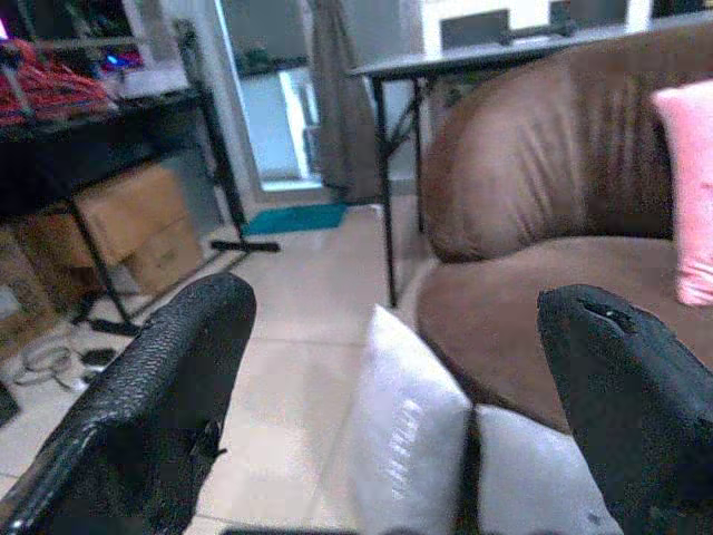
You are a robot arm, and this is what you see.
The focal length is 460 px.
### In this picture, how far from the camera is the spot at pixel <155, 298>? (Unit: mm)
The spot at pixel <155, 298> sits about 1717 mm away.

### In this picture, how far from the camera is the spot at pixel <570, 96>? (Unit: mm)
The spot at pixel <570, 96> sits about 878 mm away.

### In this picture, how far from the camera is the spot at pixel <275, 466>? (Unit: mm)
The spot at pixel <275, 466> sits about 980 mm away.

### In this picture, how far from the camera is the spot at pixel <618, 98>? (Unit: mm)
The spot at pixel <618, 98> sits about 854 mm away.

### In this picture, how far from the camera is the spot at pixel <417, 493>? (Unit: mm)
The spot at pixel <417, 493> sits about 618 mm away.

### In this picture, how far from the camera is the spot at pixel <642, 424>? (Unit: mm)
The spot at pixel <642, 424> sits about 68 mm away.

